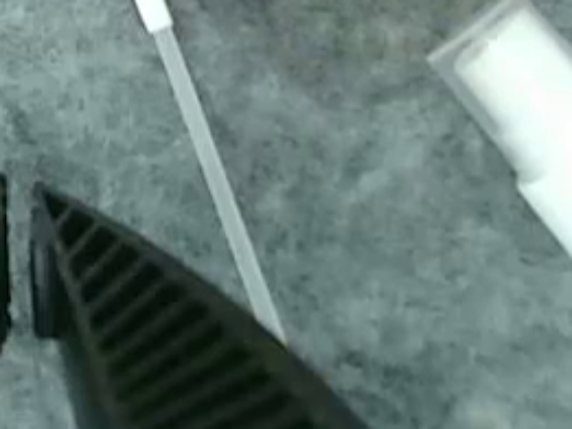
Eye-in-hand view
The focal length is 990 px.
Camera distance of the spot at column 12, row 29? (in centimeters) Just the number.
15.3
Camera distance of the spot at column 301, row 40? (in centimeters) Just the number.
15.8
Camera distance of the spot at column 413, row 7? (in centimeters) Just the number.
16.5
Camera distance of the spot at column 64, row 235? (in centimeters) Just the number.
13.0
Camera distance of the spot at column 237, row 31? (in centimeters) Just the number.
15.7
Camera distance of the spot at column 314, row 241? (in centimeters) Just the number.
16.0
What's the distance between the spot at column 101, row 261 and the spot at column 314, row 241? (in centimeters) Just the number.
4.8
Let me check the distance from the spot at column 413, row 7 to the spot at column 301, row 40. (in centimeters) Just the number.
2.0
